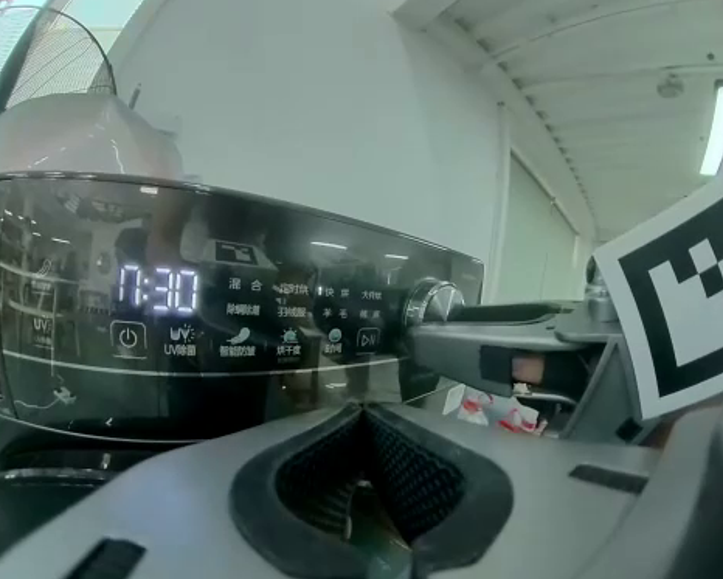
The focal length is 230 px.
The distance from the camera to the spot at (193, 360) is 93 mm.
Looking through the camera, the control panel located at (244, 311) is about 105 mm away.
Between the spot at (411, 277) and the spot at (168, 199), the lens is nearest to the spot at (168, 199).
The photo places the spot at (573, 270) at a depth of 3814 mm.
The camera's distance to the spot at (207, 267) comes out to 95 mm.
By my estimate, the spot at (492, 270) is 1588 mm from the camera.
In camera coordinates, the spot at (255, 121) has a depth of 679 mm.
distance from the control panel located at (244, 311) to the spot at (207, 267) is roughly 27 mm
